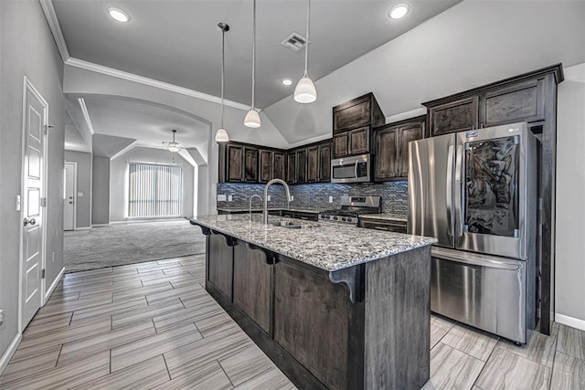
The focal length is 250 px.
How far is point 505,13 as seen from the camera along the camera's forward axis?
2.28m

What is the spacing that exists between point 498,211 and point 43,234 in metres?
4.55

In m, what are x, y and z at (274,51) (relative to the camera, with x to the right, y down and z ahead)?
(-0.23, -1.89, 3.31)

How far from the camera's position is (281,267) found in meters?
1.79

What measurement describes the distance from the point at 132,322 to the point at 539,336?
147 inches

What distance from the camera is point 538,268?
2295 mm

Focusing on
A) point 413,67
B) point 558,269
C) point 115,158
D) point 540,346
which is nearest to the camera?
point 540,346

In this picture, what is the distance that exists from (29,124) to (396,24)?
3718 millimetres

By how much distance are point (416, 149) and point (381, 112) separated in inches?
60.9

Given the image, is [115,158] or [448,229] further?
[115,158]

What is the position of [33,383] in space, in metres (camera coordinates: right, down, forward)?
(-1.66, 1.21, 1.61)

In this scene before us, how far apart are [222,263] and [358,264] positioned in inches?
76.6

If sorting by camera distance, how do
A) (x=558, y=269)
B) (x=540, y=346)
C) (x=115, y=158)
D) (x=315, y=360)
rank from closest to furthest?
(x=315, y=360) < (x=540, y=346) < (x=558, y=269) < (x=115, y=158)

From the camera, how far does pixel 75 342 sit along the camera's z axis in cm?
207

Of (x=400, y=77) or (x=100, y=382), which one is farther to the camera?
(x=400, y=77)

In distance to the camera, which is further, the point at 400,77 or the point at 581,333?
the point at 400,77

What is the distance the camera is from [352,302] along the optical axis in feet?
4.09

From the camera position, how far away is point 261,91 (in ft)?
15.1

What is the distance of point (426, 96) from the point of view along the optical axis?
3.42 metres

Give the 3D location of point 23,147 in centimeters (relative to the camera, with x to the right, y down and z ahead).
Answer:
(-221, -39, 207)

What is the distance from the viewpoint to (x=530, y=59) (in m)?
2.44

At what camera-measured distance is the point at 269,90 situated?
4559mm

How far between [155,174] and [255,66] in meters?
9.13
